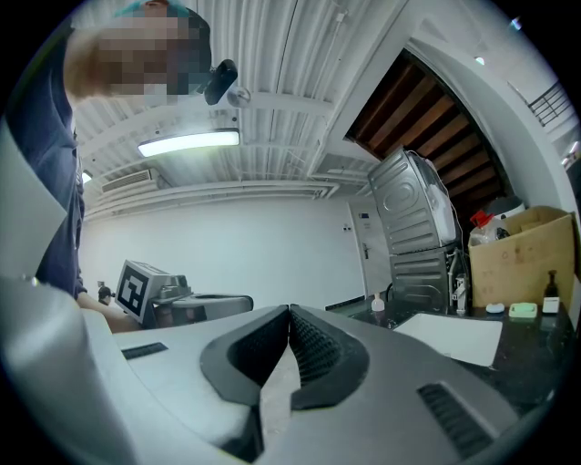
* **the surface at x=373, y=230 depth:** 2.9m.
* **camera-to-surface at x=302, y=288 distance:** 2.3m.
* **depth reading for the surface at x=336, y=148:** 1.7m.
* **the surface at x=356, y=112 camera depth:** 1.1m.
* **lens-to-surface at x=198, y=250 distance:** 2.1m.
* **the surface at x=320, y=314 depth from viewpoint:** 0.1m.
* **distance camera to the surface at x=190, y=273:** 2.0m.
